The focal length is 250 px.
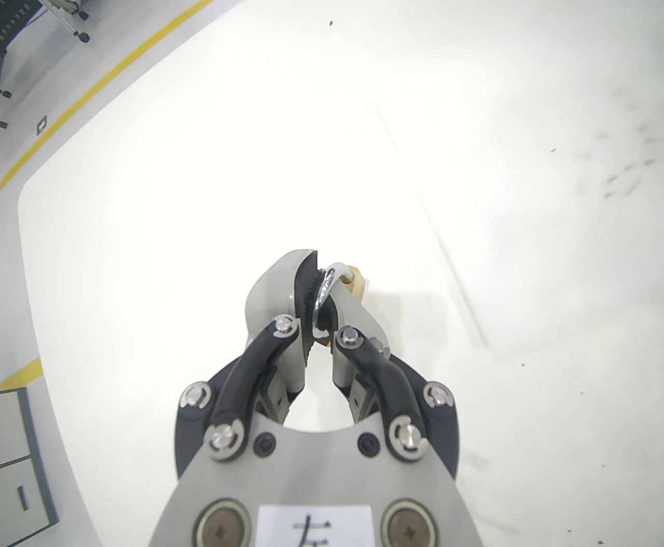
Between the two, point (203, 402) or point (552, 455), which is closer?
point (203, 402)

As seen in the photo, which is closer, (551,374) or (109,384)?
(551,374)

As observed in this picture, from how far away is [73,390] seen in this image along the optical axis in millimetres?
231

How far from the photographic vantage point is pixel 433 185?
167 millimetres

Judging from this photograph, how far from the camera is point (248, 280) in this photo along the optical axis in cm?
19.4

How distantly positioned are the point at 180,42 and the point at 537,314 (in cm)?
196.0

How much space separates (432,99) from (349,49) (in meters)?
0.083

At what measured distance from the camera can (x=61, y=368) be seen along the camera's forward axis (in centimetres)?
23.7

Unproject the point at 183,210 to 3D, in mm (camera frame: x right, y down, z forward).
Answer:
(-122, -55, 214)

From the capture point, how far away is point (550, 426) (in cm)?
14.1

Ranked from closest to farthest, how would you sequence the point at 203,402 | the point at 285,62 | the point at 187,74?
the point at 203,402 < the point at 285,62 < the point at 187,74

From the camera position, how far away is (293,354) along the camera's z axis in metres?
0.086

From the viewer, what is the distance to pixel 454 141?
0.166 metres

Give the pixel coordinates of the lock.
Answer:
(358,282)

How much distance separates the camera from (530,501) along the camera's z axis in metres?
0.139

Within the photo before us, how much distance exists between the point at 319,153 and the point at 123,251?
20.3 centimetres

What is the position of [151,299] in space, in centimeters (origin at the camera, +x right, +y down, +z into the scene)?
(-15.2, 2.3, 21.5)
